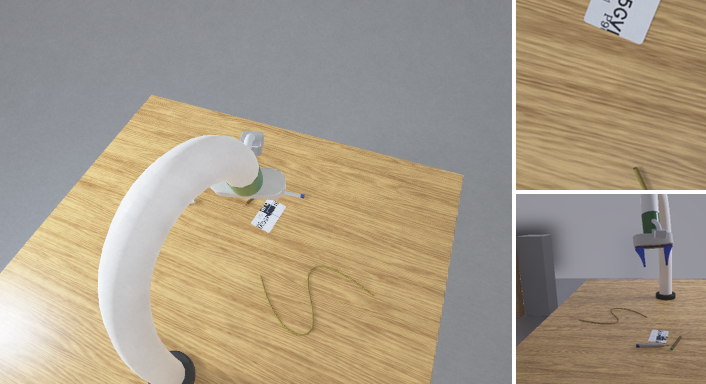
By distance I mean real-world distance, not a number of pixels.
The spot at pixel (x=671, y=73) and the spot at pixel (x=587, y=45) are 7.7 cm apart.
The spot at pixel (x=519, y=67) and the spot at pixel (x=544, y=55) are 2.5 cm apart.
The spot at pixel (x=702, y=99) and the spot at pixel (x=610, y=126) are 8.5 cm apart.
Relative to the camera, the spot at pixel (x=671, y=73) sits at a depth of 29.8 cm.
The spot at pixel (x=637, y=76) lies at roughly 29.9 cm from the camera.
